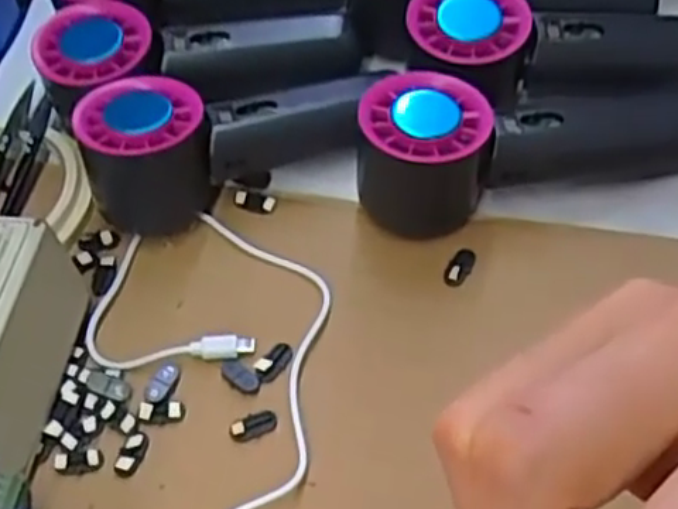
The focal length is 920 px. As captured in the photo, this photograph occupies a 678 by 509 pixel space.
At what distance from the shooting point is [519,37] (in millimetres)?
420

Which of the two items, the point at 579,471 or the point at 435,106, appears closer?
the point at 579,471

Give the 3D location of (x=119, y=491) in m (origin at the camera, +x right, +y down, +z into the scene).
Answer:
(-0.088, 0.095, 0.367)

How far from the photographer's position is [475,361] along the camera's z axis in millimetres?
396

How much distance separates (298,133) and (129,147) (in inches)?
3.08

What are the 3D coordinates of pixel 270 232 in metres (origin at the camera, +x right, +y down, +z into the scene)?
(-0.033, -0.010, 0.437)

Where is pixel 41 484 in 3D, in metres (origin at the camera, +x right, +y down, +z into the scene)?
(-0.118, 0.091, 0.362)

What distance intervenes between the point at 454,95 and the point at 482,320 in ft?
0.33

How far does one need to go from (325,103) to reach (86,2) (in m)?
0.13

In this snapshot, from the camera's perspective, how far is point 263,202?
442mm

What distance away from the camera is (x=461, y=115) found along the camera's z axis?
39.0cm

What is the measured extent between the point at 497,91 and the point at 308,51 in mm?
97

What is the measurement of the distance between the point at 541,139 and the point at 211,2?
0.20 meters

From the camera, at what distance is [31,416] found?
368 millimetres

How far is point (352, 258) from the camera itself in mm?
426

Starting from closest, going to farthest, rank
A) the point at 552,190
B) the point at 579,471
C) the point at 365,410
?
1. the point at 579,471
2. the point at 365,410
3. the point at 552,190

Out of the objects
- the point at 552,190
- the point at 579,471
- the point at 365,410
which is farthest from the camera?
the point at 552,190

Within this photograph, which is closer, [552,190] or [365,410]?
[365,410]

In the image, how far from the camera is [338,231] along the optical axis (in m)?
0.43

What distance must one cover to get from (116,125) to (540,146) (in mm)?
188

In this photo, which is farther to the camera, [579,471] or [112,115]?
[112,115]

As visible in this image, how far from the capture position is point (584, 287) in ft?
1.34

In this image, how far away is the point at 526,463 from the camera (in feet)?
0.44
